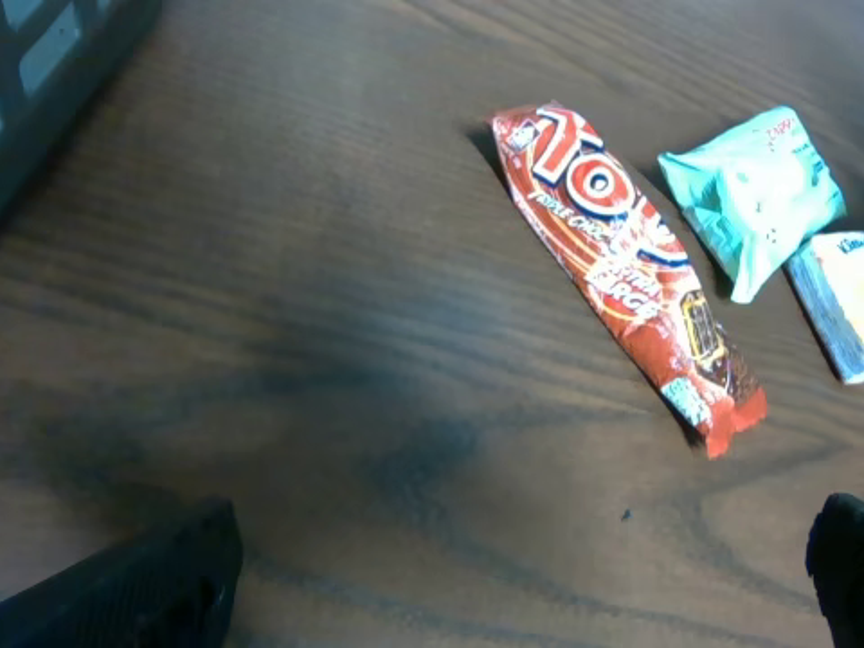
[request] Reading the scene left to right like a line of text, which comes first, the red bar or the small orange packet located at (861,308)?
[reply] the red bar
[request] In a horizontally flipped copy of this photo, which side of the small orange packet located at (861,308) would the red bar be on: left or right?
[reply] right
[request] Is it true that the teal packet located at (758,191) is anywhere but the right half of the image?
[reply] no
